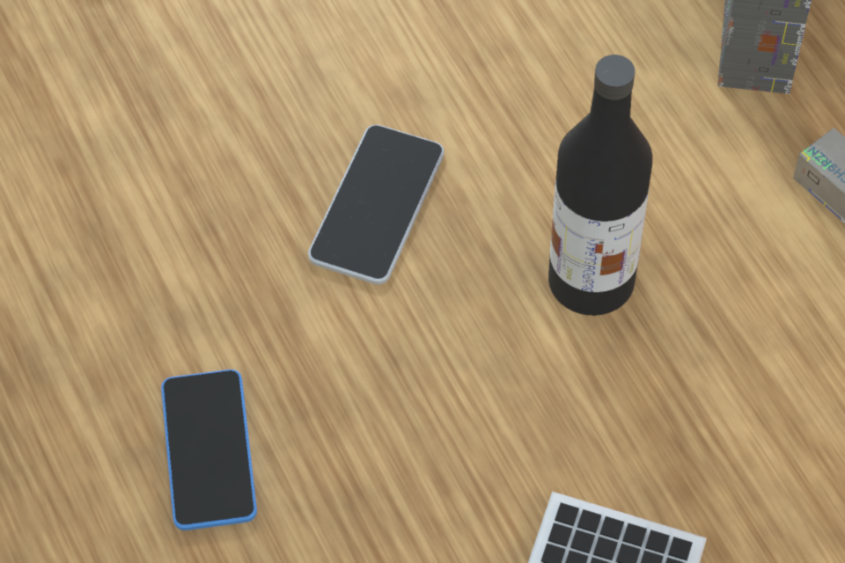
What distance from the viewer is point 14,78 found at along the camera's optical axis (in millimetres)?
1974

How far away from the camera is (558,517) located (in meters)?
1.72

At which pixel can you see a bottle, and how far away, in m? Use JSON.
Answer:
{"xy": [600, 198], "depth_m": 1.680}

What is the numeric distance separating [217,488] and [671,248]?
45.3cm

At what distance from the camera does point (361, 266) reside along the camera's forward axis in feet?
6.08

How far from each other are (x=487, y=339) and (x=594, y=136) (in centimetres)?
25.1

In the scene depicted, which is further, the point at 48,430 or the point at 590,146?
the point at 48,430

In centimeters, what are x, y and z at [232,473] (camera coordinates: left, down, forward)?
(15.6, 15.9, 175.2)

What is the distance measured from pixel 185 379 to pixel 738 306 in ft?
1.57

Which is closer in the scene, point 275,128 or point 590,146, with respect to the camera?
point 590,146

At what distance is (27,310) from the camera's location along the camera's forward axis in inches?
72.61

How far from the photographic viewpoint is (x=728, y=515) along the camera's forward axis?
173.7 cm

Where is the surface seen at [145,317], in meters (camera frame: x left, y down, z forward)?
(0.240, 0.031, 1.840)

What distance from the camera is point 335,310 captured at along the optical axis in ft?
6.04

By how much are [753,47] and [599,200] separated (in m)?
0.31

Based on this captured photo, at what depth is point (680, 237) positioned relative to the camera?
1877 millimetres

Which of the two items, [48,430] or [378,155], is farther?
[378,155]

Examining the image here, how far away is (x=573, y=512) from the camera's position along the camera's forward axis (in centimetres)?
172.1
